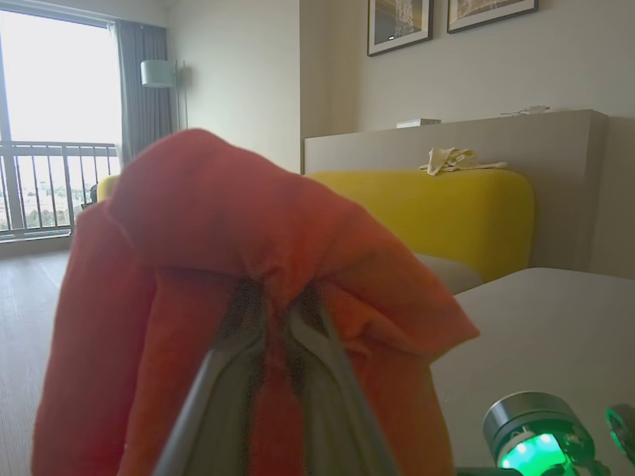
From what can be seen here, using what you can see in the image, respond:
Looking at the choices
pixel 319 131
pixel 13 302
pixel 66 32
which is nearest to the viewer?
pixel 13 302

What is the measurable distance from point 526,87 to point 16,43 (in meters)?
3.658

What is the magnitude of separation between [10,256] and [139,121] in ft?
5.283

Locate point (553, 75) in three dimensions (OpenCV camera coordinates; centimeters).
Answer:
(98.3, -67.9, 167.1)

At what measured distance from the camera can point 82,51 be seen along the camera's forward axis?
3242 millimetres

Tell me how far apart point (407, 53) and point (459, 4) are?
34.8 centimetres

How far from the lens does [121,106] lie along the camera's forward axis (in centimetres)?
344.1

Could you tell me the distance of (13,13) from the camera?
112.02 inches

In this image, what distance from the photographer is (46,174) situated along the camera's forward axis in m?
3.189

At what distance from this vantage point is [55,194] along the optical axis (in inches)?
128.41

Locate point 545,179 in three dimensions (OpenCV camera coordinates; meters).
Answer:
(0.814, -0.210, 1.447)

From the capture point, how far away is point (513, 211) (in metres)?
1.389

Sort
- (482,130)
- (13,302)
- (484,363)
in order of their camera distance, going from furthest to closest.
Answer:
(13,302), (482,130), (484,363)

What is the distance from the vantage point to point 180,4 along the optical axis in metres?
3.435

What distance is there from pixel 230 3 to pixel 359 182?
206.4 centimetres

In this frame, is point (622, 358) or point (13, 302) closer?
point (622, 358)

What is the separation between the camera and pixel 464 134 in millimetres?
1658

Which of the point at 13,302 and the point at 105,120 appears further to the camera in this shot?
the point at 105,120

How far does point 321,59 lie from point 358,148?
2.798ft

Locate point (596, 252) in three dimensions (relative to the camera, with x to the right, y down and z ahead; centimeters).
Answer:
(109.2, 5.6, 159.4)

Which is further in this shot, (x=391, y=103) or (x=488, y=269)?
(x=391, y=103)

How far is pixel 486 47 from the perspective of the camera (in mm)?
1862

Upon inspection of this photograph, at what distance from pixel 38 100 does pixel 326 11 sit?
8.168 feet
